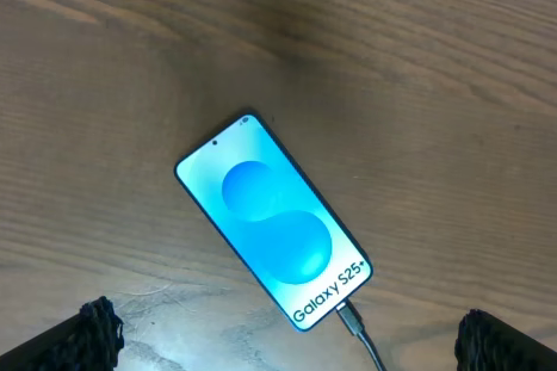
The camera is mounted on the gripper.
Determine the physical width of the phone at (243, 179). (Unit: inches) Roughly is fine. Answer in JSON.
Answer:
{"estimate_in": 3}
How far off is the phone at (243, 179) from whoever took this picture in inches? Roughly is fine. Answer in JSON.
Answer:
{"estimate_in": 11}
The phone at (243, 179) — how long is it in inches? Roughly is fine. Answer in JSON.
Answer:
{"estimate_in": 6}
